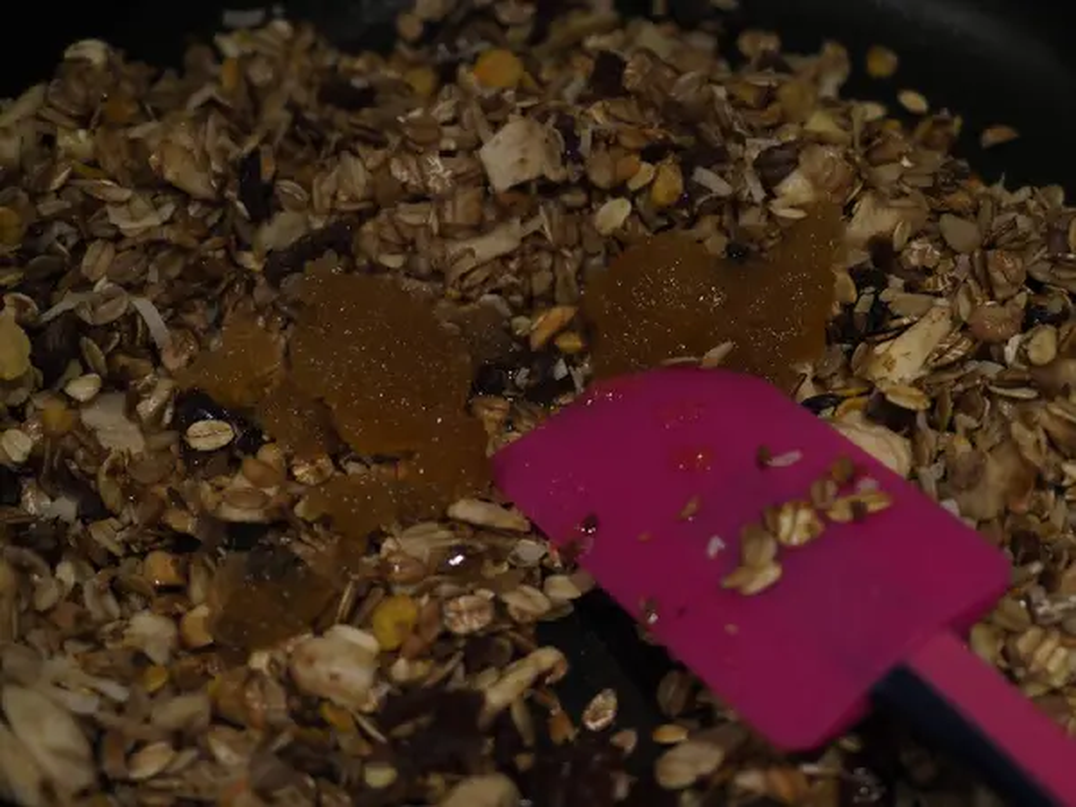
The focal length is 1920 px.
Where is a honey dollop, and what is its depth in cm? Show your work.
Pixel: (357, 407)
Edges: (268, 644), (397, 282)
Span in pixels = sqrt((397 - 268)^2 + (644 - 282)^2) = 384 px
Real span: about 7.8 cm
Distance = focal length * real span / span in pixels = 1920 * 7.8 / 384 = 39.0 cm
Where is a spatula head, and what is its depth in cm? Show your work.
Pixel: (702, 501)
Edges: (537, 429), (967, 626)
Span in pixels = sqrt((967 - 537)^2 + (626 - 429)^2) = 473 px
Real span: about 9.2 cm
Distance = focal length * real span / span in pixels = 1920 * 9.2 / 473 = 37.3 cm
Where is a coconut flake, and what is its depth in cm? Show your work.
Pixel: (113, 424)
Edges: (94, 399), (138, 452)
Span in pixels = sqrt((138 - 94)^2 + (452 - 399)^2) = 69 px
Real span: about 1.5 cm
Distance = focal length * real span / span in pixels = 1920 * 1.5 / 69 = 41.7 cm
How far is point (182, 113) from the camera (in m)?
0.439
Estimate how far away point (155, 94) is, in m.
0.445
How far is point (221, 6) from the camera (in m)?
0.459
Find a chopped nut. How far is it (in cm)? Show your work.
Pixel: (336, 666)
Edges: (291, 660), (375, 671)
Span in pixels = sqrt((375 - 291)^2 + (671 - 660)^2) = 85 px
Real span: about 1.6 cm
Distance = focal length * real span / span in pixels = 1920 * 1.6 / 85 = 36.1 cm
